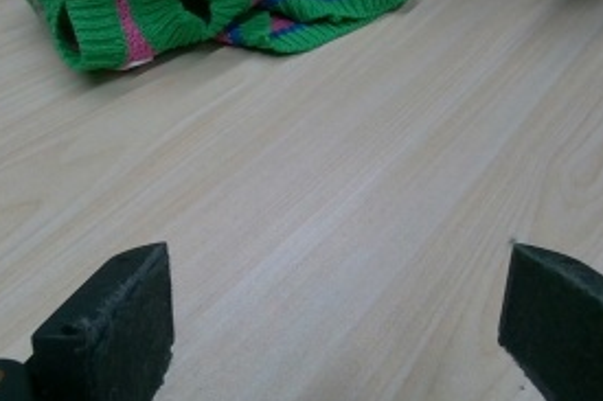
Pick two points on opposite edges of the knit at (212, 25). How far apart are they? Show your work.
Actual span ≈ 16.4 cm
Endpoints: (49, 25), (362, 25)
Span in pixels = 362 - 49 = 313 px
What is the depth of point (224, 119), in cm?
22.3
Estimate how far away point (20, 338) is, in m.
0.156
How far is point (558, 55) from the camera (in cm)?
25.6
